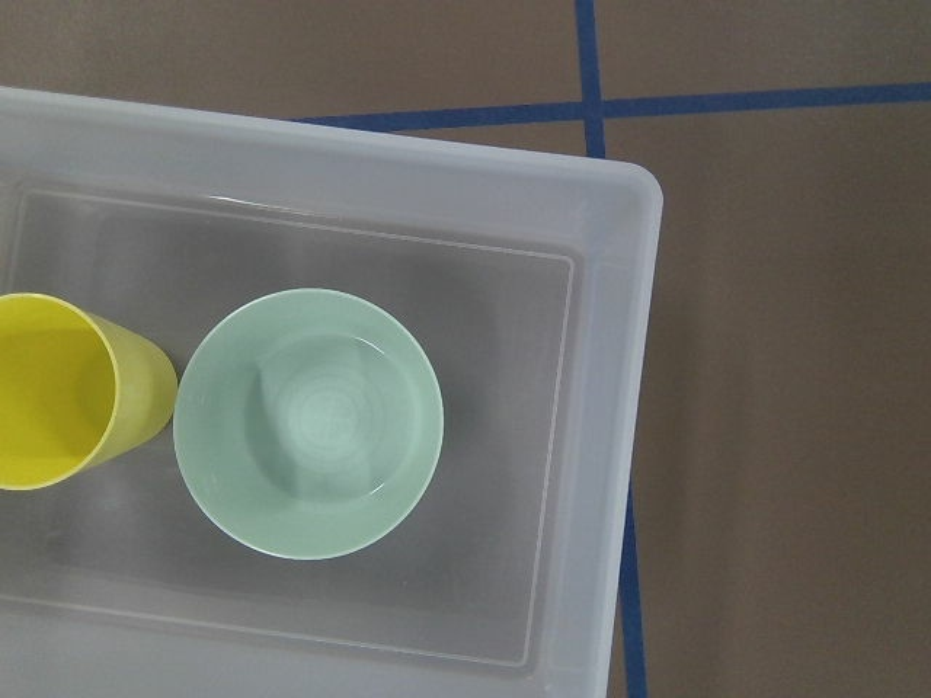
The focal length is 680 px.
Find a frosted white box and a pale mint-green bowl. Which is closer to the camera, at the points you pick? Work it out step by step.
Frosted white box: pixel (626, 362), depth ~ 25.6 cm
Pale mint-green bowl: pixel (307, 420), depth ~ 34.6 cm
Compare the depths: 25.6 < 34.6
Closer: frosted white box
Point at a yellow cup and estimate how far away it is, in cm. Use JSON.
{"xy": [60, 390], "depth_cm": 32.7}
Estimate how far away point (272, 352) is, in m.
0.349
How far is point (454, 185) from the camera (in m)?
0.289
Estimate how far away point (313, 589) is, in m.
0.341
